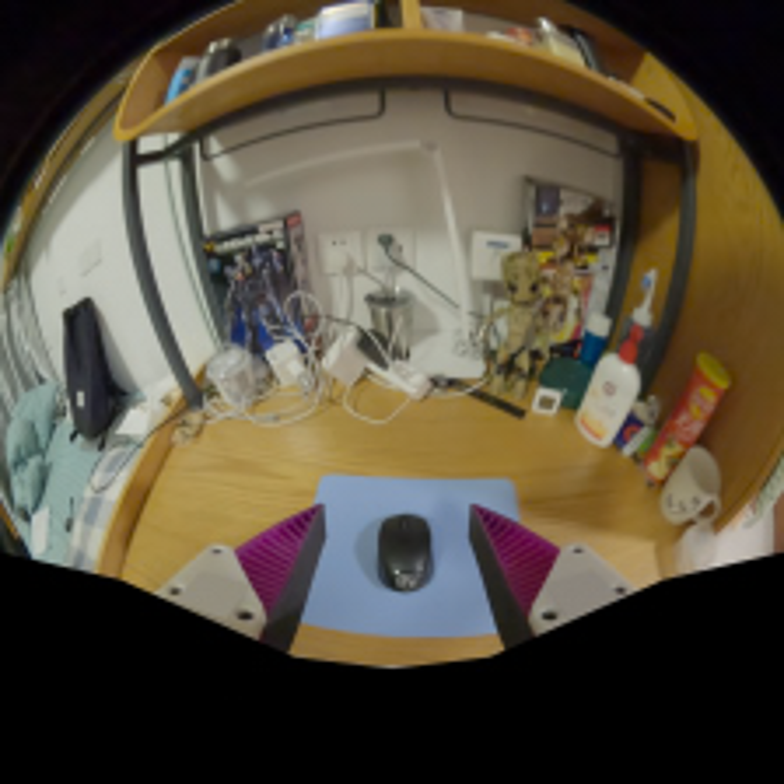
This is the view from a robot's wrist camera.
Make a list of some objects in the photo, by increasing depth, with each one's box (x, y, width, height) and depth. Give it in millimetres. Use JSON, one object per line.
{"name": "blue mouse pad", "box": [301, 476, 217, 161], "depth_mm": 280}
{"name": "black computer mouse", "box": [378, 514, 56, 78], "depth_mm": 296}
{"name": "white pump bottle", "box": [574, 322, 70, 126], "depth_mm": 348}
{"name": "wooden figurine", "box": [483, 248, 67, 151], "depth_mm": 486}
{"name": "blue robot figure", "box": [224, 245, 66, 109], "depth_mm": 508}
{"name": "white power adapter", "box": [371, 360, 59, 39], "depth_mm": 512}
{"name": "white power adapter", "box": [322, 326, 46, 62], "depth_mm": 523}
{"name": "white power adapter", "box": [266, 340, 46, 48], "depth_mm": 548}

